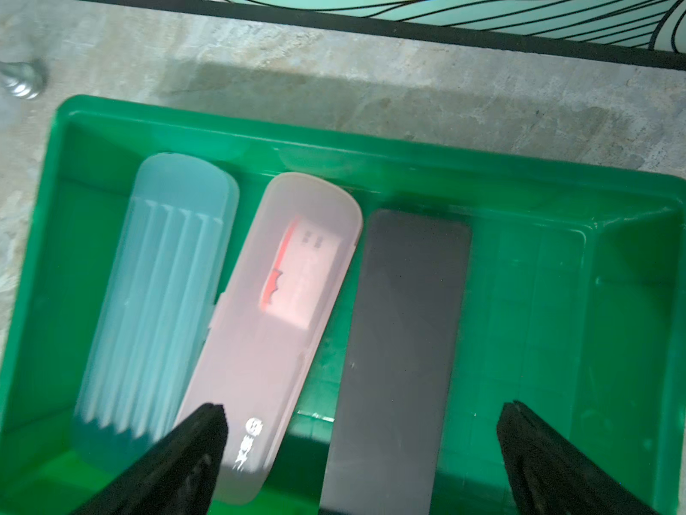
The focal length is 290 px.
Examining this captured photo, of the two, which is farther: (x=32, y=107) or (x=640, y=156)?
(x=32, y=107)

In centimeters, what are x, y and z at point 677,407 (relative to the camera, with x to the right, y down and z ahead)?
(15.9, 6.6, 13.0)

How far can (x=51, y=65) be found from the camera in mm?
269

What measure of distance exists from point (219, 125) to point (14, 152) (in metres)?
0.229

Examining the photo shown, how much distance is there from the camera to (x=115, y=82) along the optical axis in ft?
0.850

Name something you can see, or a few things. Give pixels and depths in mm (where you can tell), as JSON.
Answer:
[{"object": "storage box", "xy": [339, 143]}, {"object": "black case", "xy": [410, 313], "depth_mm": 187}]

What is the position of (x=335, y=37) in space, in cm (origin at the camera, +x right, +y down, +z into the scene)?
(-0.5, -16.7, 23.4)

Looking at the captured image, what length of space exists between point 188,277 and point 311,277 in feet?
0.320

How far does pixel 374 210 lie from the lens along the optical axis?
0.215m

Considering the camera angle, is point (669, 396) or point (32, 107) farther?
point (32, 107)

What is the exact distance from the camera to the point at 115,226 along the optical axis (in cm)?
22.8

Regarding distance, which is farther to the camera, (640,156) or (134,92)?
(134,92)

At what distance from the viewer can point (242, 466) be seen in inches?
8.21

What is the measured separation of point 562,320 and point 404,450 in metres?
0.138

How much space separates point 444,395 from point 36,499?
0.866ft

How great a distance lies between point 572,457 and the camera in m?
0.069

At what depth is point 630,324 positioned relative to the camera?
15.8cm

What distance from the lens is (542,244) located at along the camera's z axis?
0.656 feet
